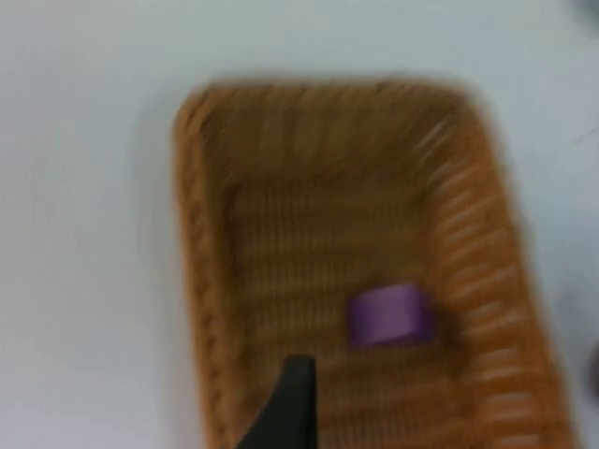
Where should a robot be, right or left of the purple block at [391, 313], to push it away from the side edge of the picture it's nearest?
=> Right.
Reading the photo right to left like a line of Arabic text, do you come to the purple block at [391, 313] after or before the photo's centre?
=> Before.
